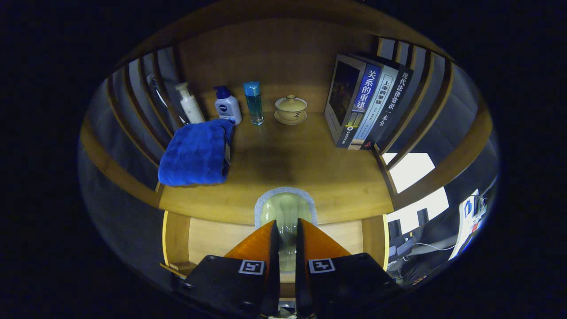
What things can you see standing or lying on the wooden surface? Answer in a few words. Towel, bottles, lidded pot and books
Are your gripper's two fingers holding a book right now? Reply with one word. No
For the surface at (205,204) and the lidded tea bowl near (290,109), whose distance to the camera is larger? the lidded tea bowl near (290,109)
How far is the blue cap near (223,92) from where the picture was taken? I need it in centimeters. 27.5 cm
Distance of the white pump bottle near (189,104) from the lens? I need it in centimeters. 27.8 cm
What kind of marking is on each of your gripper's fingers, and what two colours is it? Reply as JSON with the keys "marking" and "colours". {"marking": "square fiducial tag", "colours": ["black", "white"]}
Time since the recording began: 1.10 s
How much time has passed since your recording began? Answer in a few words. 1.10 s
